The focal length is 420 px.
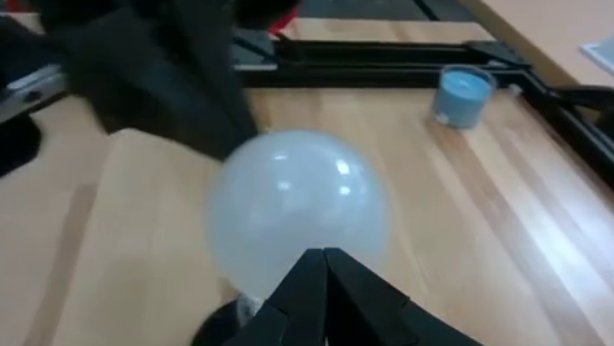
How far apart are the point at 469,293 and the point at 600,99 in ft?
0.93

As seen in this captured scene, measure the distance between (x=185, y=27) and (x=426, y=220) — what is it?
9.00 inches

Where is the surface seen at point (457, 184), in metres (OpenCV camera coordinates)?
(0.125, 0.010, 0.355)

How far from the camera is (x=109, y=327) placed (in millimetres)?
231

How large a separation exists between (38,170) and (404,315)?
339mm

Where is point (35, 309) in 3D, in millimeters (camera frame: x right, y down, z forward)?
(-158, 79, 235)

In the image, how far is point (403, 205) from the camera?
0.33 m

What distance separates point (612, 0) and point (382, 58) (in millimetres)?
523

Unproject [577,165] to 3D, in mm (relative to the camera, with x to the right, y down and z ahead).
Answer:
(246, -7, 391)

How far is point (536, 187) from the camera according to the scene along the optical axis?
0.36m

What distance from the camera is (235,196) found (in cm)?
12.8

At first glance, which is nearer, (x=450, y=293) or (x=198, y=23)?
(x=198, y=23)

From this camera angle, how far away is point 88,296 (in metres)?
0.24

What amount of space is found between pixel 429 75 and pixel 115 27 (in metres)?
0.38

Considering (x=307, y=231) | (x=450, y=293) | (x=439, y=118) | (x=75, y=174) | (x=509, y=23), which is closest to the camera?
(x=307, y=231)

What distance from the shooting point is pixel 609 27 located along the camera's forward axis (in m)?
0.64

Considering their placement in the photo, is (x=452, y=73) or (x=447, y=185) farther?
(x=452, y=73)

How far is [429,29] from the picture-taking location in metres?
0.60

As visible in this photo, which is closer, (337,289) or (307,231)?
(337,289)

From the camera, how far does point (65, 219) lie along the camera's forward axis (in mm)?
287

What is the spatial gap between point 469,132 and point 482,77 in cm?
5.7

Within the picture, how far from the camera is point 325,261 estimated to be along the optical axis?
0.10m

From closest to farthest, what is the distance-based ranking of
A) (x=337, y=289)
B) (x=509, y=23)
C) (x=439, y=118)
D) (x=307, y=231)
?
1. (x=337, y=289)
2. (x=307, y=231)
3. (x=439, y=118)
4. (x=509, y=23)
